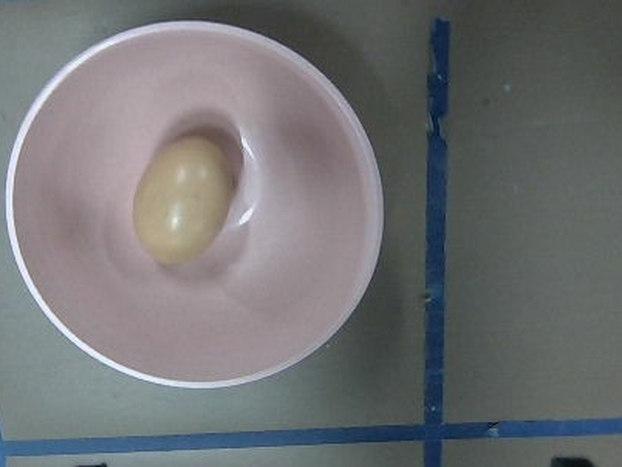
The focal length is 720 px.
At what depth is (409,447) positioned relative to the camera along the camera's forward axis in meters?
0.400

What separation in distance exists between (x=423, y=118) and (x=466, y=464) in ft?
0.638

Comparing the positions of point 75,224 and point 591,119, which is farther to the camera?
point 591,119

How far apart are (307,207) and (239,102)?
0.058 meters

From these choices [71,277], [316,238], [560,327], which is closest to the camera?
[71,277]

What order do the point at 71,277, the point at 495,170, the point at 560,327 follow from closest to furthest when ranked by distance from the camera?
the point at 71,277 < the point at 495,170 < the point at 560,327

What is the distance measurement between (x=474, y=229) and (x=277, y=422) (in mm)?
147

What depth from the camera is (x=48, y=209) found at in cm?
30.1

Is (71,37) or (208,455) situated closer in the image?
(71,37)

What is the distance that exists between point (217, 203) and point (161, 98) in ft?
0.185

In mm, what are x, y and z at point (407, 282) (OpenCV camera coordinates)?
(49, 25, 371)

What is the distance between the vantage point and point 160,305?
335 mm

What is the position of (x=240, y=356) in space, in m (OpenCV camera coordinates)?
(-0.031, 0.054, 0.312)

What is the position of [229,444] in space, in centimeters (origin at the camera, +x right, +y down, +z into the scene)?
(-4.5, 11.6, 39.2)

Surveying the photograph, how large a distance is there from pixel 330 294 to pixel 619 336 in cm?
17.4

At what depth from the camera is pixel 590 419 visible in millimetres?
400

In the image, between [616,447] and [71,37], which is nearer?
[71,37]

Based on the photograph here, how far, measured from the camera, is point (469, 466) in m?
0.404

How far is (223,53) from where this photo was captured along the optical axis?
0.289m

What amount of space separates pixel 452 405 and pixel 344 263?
13.2cm

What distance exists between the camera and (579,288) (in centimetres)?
37.8

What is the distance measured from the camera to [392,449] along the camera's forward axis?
0.399 meters

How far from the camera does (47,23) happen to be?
0.325 m
